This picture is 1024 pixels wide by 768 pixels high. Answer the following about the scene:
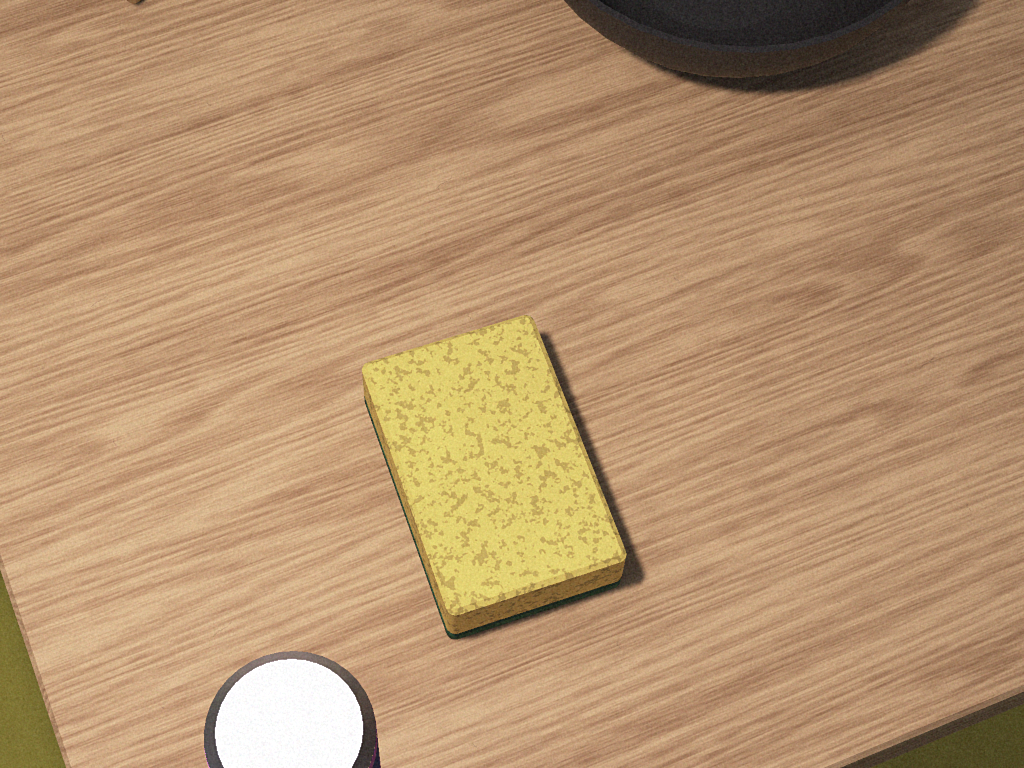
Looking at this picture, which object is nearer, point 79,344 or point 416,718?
point 416,718

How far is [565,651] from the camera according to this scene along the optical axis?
0.793 m

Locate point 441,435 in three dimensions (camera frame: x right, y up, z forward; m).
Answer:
(-0.027, -0.020, 0.795)

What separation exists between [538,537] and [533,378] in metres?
0.065

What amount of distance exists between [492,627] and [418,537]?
0.147 feet

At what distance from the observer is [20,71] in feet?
2.937

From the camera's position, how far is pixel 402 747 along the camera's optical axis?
77.5cm

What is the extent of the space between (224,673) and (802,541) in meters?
0.228

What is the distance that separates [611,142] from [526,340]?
12.0cm

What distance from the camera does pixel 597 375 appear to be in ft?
2.763

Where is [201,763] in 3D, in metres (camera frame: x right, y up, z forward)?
(-0.114, -0.140, 0.771)

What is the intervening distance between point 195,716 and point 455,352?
0.169 metres

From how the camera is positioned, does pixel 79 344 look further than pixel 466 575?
Yes

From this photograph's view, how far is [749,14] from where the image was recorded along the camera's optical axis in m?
0.914

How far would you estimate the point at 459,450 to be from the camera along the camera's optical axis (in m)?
0.792

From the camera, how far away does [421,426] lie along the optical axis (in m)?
0.796

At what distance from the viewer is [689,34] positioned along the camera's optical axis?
0.907 m

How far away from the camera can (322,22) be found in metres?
0.910

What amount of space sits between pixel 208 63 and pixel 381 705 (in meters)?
0.295

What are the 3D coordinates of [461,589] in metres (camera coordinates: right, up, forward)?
(-0.019, -0.076, 0.769)
